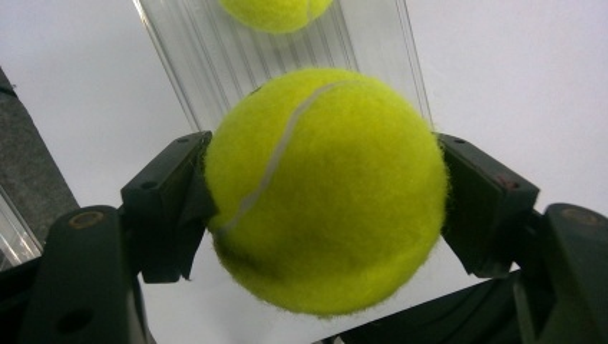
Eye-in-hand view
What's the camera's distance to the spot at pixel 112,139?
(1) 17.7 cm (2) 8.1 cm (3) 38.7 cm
(1)
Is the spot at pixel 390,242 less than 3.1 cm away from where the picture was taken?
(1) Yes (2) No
(2)
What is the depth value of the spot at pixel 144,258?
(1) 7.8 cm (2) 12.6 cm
(1)
